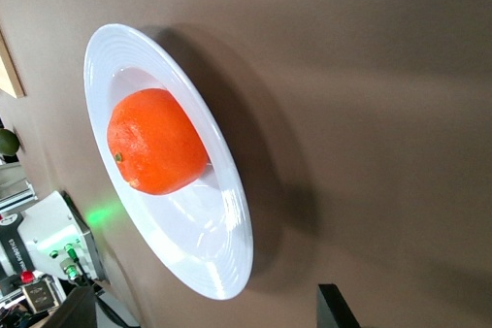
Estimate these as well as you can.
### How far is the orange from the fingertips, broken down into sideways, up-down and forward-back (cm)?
3.7 to the left / 5.9 up / 8.3 forward

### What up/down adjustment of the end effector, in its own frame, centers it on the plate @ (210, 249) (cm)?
2.9 down

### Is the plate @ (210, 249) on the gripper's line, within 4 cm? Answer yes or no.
yes

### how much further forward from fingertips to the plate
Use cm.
12.5

